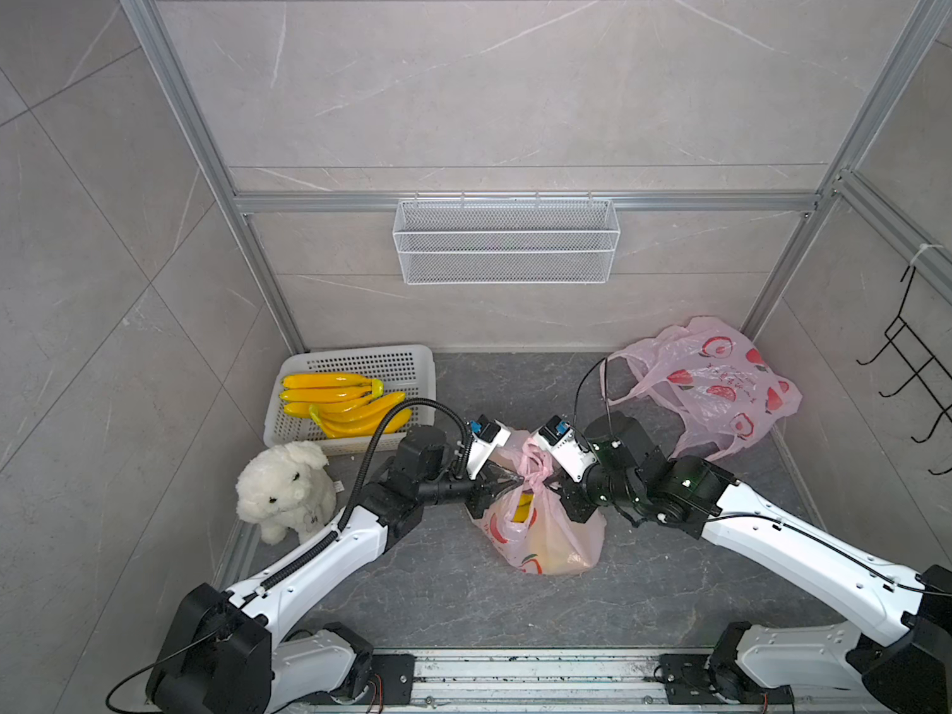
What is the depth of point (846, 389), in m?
0.924
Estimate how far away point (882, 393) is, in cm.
78.0
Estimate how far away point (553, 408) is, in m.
1.110
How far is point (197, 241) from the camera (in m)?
0.854
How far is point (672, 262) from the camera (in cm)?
106.1
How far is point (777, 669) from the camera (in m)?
0.586
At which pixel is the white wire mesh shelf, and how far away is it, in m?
(447, 252), 1.012 m
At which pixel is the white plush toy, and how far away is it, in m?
(285, 489), 0.777 m
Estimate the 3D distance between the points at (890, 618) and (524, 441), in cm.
43.3
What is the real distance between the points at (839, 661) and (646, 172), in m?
0.831
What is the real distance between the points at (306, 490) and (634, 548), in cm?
61.9
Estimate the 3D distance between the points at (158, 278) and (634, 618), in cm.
99.4
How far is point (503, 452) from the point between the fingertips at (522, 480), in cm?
6.5
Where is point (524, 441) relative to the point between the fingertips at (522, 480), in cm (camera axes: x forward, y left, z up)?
-7.5, 0.0, 7.2
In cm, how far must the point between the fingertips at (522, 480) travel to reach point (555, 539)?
11.5
